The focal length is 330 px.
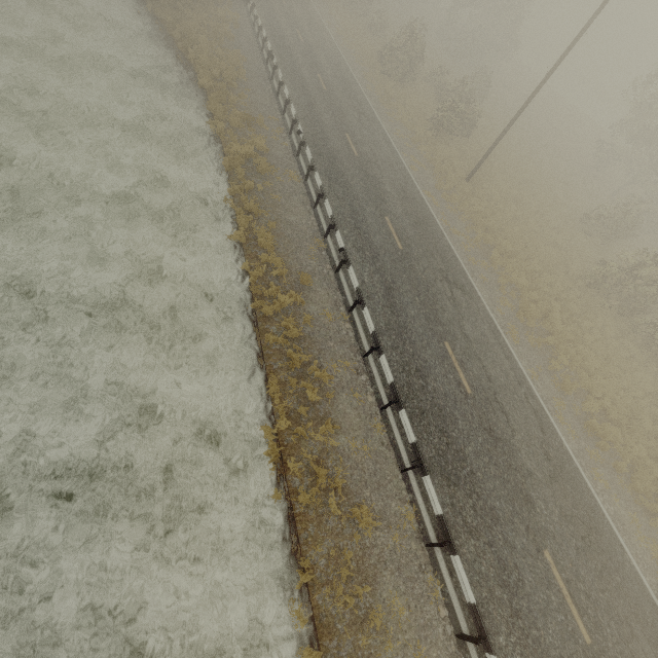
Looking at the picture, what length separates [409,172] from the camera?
2059 cm

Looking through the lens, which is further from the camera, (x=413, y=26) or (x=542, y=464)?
(x=413, y=26)

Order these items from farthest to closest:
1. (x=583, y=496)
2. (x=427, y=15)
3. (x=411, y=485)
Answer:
(x=427, y=15)
(x=583, y=496)
(x=411, y=485)

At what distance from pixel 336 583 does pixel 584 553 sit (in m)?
8.37

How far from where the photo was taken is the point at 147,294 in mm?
11359

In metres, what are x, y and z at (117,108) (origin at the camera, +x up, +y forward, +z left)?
(10.69, 15.95, 10.24)

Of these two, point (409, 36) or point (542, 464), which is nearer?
point (542, 464)

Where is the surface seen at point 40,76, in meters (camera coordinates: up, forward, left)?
(11.83, 15.41, 13.51)

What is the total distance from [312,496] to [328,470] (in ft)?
2.72

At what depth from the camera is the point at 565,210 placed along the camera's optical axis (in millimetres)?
25219

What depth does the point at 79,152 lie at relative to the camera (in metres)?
13.8

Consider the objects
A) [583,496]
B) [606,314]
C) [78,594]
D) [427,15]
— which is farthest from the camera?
[427,15]

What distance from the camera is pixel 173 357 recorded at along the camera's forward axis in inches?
413

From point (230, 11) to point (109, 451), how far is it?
30058 millimetres

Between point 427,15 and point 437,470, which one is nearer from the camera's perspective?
point 437,470

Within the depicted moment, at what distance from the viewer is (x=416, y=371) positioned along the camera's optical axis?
1230 centimetres

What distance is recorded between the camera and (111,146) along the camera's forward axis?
14.5 meters

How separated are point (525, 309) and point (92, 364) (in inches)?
727

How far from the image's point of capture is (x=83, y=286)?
10.8m

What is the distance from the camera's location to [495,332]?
15.0m

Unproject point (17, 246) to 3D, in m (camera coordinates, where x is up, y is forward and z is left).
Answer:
(2.72, 10.81, 10.22)
